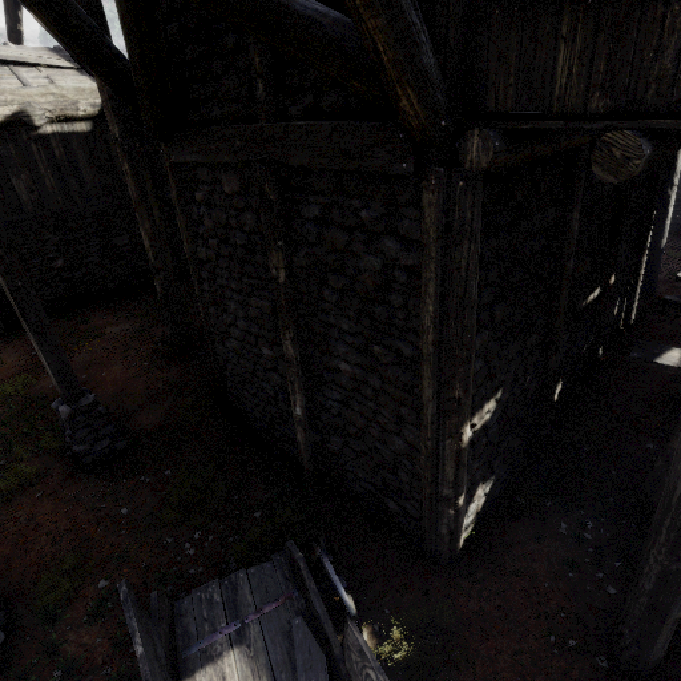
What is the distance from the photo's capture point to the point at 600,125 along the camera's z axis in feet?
8.78

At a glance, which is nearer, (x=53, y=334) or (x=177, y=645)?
(x=177, y=645)

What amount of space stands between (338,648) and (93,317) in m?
11.5

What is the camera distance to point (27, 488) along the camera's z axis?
7.47 metres

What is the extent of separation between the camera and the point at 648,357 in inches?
216

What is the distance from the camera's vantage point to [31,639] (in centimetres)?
539

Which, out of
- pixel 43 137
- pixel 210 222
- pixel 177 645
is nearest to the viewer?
pixel 177 645

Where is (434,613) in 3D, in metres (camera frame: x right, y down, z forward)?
(1.16, 3.32, 5.03)

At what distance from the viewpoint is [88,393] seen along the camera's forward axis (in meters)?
7.70

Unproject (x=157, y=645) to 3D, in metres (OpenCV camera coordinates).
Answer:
(-1.74, 2.95, 4.21)

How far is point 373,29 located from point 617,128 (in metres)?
1.69

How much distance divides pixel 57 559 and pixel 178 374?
4.09 m

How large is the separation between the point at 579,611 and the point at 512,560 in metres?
0.91

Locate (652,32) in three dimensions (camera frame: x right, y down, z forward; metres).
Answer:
(1.86, -1.83, 2.41)

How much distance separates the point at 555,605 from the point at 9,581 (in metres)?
7.13

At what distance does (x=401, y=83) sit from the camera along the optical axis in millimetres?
3024

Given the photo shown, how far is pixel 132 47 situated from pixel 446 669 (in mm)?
7474

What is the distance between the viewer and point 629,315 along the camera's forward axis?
960cm

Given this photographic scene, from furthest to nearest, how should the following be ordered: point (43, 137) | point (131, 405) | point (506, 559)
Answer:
1. point (43, 137)
2. point (131, 405)
3. point (506, 559)

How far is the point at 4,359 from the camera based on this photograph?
430 inches

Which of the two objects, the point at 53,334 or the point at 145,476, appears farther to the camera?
the point at 145,476

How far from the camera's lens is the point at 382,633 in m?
5.04

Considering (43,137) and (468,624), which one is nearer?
(468,624)
